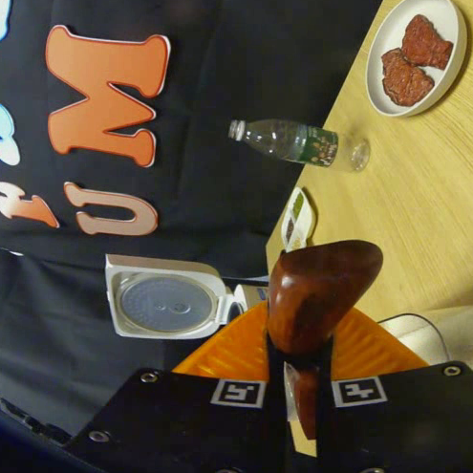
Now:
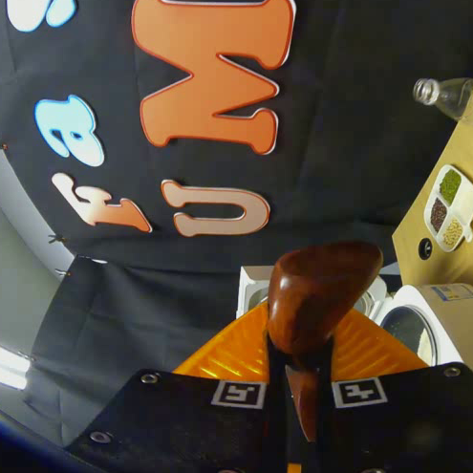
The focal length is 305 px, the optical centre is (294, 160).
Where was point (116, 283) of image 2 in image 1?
[29, 274]
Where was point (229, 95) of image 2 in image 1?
[116, 116]
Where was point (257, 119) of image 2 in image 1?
[138, 138]
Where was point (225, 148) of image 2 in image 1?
[114, 160]
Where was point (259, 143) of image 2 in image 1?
[141, 158]
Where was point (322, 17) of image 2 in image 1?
[193, 55]
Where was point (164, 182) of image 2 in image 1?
[66, 184]
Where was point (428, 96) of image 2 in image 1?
[237, 135]
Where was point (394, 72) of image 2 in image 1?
[252, 103]
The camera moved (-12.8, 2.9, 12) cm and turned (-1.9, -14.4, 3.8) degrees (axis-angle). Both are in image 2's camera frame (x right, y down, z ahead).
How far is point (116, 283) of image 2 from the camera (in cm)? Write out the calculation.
In image 1: (29, 274)
Lens distortion: too large to triangulate
Estimated depth ≈ 92.8 cm
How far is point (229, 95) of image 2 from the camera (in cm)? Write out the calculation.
In image 1: (116, 116)
Lens distortion: too large to triangulate
Estimated depth ≈ 57.2 cm
